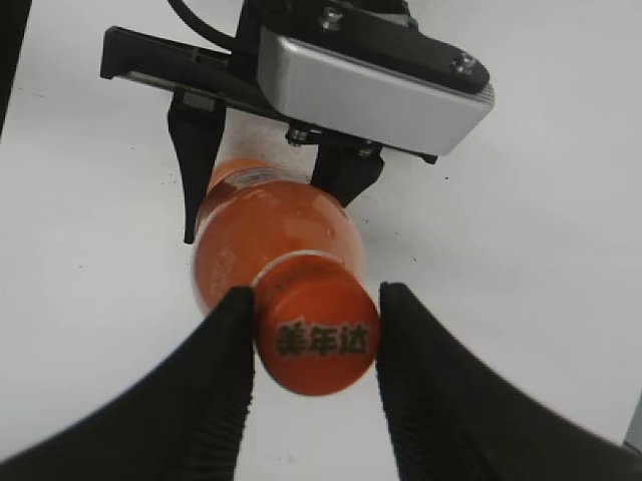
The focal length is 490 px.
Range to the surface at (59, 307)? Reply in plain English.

The estimated depth of the surface at (59, 307) from the camera is 328 mm.

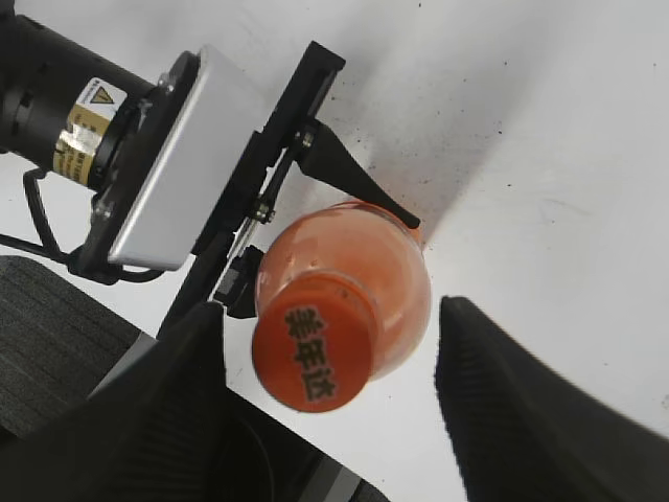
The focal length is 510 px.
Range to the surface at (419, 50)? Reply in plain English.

The estimated depth of the surface at (419, 50) from the camera is 343 mm.

